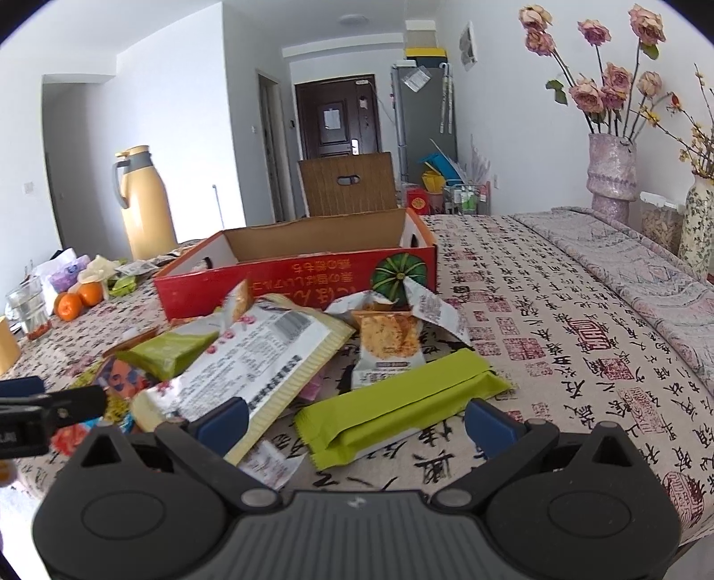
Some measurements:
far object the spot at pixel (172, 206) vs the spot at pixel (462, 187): the spot at pixel (172, 206)
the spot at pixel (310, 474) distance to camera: 179 mm
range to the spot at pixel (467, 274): 422 mm
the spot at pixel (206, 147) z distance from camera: 2413 mm
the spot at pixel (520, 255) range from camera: 475 mm
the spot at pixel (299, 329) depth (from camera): 249 mm
